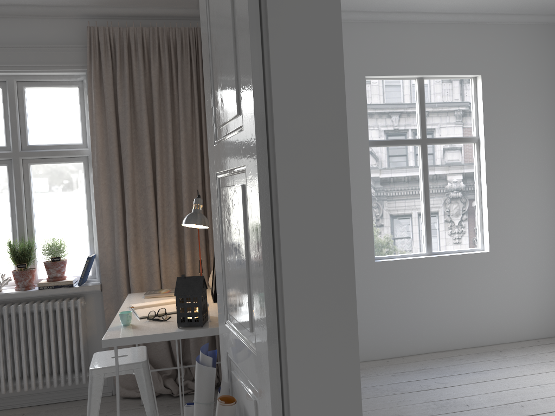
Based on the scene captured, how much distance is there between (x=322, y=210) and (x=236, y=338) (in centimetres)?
65

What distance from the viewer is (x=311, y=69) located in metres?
1.42

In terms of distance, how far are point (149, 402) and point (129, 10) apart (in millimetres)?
2624

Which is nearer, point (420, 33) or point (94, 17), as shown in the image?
point (94, 17)

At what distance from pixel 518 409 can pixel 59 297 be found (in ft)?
10.3

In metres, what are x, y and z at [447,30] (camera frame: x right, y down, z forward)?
(1.41, -1.46, 3.99)

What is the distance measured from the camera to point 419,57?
13.0 feet

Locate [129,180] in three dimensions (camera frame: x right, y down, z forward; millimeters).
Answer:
(-1035, -180, 3367)

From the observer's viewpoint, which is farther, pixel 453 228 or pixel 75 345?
pixel 453 228

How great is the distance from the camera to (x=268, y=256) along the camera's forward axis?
1.42 metres

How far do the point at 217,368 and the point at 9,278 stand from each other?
1.59 meters

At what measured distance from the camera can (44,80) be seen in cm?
349

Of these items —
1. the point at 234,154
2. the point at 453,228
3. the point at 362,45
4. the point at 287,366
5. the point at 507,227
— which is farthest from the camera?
the point at 453,228

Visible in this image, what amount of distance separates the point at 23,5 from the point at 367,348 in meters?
3.59

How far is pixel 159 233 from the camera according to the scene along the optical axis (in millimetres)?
3431

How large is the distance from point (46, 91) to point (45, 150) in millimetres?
439

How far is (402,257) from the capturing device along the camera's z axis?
4.02 metres

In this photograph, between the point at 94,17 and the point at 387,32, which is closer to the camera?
the point at 94,17

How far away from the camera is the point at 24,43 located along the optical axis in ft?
11.1

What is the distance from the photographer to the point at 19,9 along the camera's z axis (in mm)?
3301

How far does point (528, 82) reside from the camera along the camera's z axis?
414 cm

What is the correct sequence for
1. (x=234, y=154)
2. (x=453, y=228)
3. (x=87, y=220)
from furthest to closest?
(x=453, y=228)
(x=87, y=220)
(x=234, y=154)

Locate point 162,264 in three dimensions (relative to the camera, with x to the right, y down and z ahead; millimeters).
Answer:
(-817, 412, 3425)
